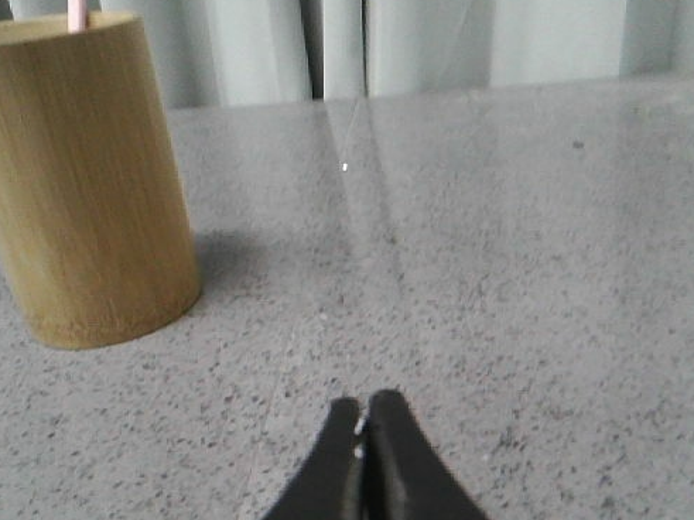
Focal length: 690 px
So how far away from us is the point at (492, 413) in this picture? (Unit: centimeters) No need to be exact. 24
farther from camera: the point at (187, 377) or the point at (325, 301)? point at (325, 301)
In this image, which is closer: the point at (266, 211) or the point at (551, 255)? point at (551, 255)
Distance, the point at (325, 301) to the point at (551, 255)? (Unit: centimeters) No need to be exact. 11
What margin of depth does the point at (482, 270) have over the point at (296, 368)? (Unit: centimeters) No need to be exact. 6
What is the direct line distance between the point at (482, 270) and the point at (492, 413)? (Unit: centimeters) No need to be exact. 11
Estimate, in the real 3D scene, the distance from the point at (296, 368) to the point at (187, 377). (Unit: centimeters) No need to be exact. 4
